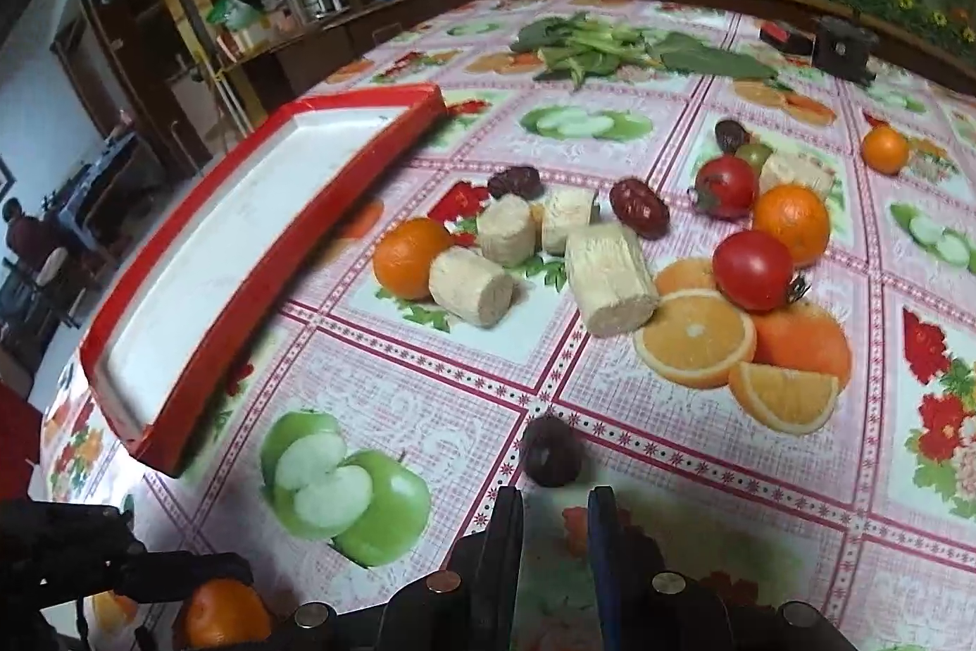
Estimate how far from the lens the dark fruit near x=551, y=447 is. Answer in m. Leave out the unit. 0.128
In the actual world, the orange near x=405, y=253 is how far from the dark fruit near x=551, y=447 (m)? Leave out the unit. 0.096
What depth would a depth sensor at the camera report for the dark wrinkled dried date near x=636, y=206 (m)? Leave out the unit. 0.170
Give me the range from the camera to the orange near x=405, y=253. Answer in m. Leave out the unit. 0.159
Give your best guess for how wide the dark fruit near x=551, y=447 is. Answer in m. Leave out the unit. 0.019
